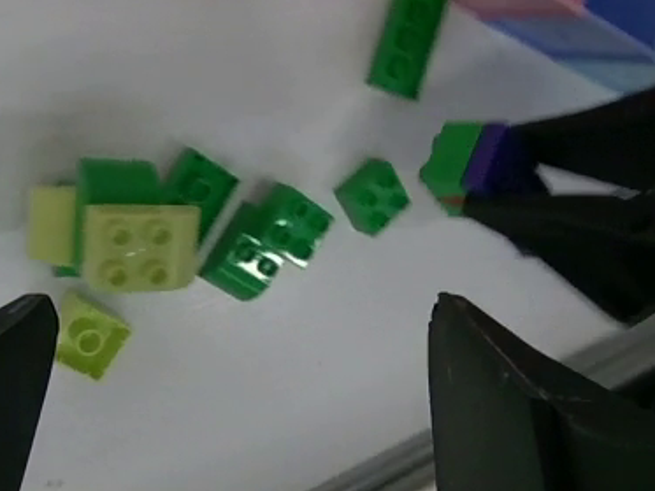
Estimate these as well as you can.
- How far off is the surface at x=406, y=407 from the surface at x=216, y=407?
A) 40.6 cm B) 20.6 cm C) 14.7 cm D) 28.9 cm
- C
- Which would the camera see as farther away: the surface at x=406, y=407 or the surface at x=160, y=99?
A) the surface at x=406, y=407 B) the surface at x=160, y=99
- A
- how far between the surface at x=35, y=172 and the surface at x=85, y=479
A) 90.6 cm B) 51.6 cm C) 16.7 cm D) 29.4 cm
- C
